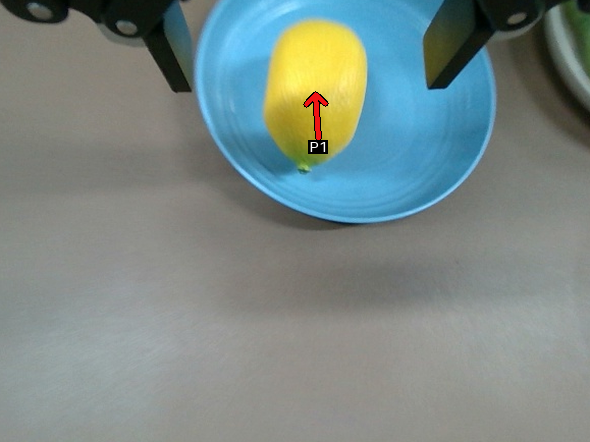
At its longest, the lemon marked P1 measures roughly 3 in.
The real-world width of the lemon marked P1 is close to 2 in.
